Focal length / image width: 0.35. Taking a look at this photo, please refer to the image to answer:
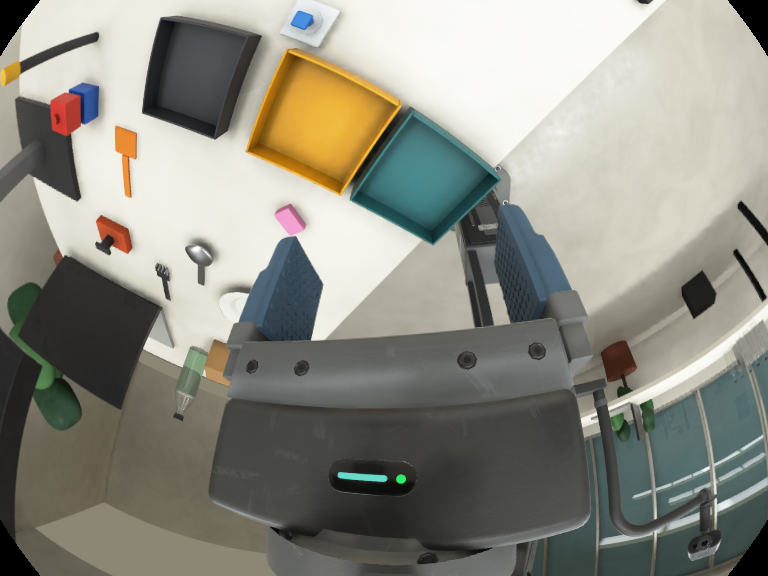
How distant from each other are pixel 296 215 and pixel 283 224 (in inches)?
0.88

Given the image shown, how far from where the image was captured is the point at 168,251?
15.54 inches

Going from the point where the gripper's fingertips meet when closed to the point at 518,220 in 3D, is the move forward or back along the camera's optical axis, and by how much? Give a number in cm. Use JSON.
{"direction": "back", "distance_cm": 3.3}

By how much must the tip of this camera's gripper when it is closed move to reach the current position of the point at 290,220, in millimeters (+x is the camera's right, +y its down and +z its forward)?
(-129, -69, 200)

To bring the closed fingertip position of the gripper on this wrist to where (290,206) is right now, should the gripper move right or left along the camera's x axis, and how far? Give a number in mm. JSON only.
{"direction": "left", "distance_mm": 127}

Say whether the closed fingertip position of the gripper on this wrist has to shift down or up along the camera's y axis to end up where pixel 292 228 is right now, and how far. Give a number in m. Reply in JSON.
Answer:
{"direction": "up", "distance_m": 0.060}

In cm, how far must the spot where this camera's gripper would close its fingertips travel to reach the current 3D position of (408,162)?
18.8

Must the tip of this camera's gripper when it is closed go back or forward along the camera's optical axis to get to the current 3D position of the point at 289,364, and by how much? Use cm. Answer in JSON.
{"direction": "back", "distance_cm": 5.9}

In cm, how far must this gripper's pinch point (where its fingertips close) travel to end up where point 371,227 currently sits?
23.3

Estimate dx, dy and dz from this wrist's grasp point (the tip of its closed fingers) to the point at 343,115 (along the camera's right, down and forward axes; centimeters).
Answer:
(-4.9, -15.6, 10.4)

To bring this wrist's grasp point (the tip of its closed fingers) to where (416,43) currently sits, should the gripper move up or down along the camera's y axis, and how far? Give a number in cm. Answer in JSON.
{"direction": "up", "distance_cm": 20.5}

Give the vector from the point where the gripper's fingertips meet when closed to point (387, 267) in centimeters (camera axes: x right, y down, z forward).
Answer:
(-0.2, -1.2, 28.1)

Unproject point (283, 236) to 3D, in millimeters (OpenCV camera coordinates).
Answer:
(-146, -75, 369)

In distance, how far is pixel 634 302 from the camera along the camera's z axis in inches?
63.36

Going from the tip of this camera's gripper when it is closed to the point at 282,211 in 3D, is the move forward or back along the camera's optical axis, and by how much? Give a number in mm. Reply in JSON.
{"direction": "forward", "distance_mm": 189}

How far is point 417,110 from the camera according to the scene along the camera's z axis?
0.230 meters

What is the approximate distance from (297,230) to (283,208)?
0.036m

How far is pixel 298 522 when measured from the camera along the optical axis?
0.042 meters

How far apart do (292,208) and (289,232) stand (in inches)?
1.41

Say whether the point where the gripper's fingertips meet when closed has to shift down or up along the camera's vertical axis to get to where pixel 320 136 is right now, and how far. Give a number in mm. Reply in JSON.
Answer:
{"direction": "up", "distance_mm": 142}
